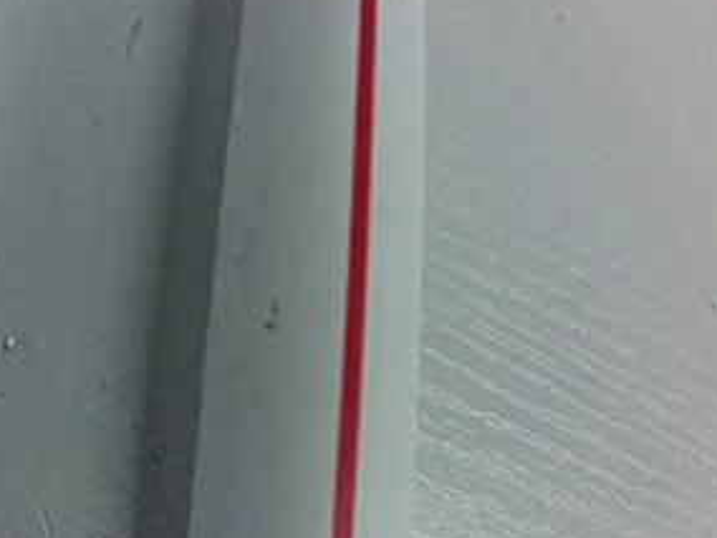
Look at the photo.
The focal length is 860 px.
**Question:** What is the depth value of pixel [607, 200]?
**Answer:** about 5.5 inches

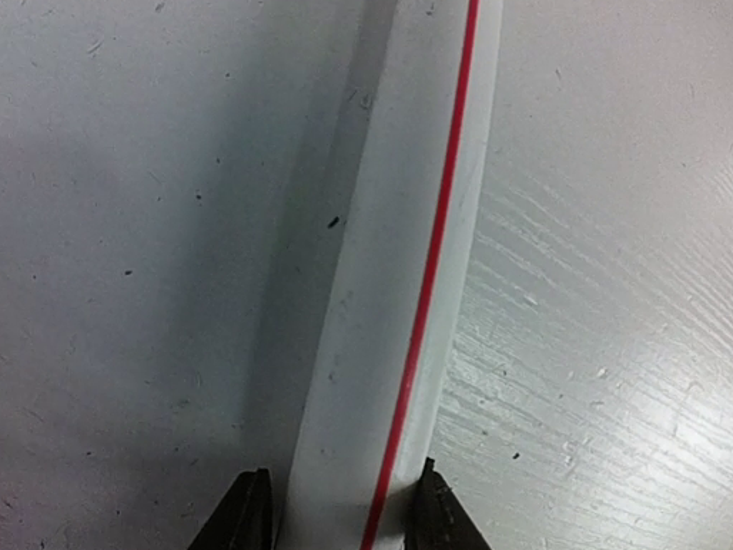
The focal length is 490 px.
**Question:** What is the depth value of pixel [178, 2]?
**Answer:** about 3.7 inches

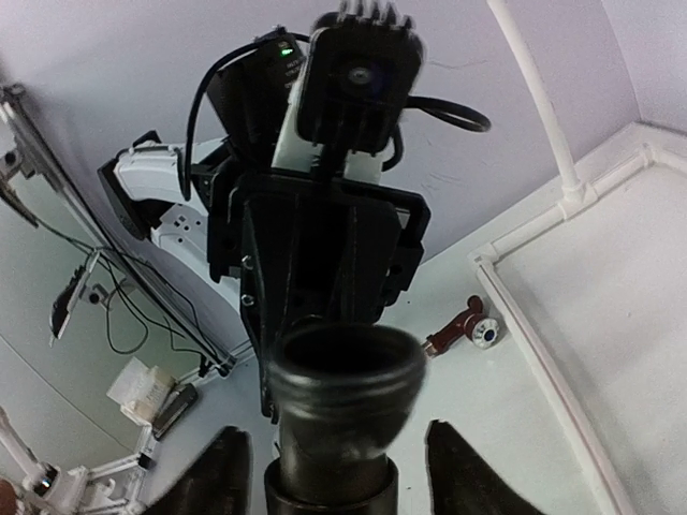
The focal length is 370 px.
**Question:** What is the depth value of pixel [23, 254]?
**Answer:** about 41.7 inches

